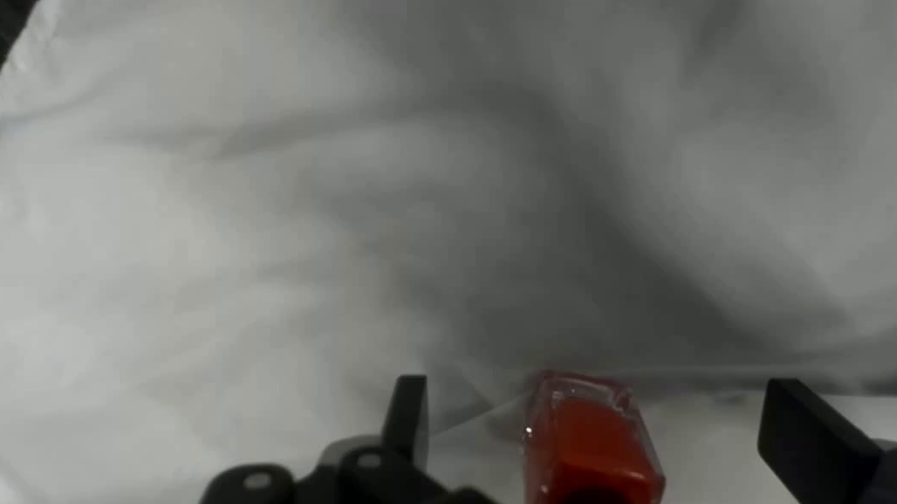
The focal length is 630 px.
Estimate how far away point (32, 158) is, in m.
0.169
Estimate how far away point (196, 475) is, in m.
0.196
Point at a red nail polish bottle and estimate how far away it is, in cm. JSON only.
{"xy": [595, 479], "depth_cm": 14.3}
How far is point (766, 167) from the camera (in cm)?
16.0
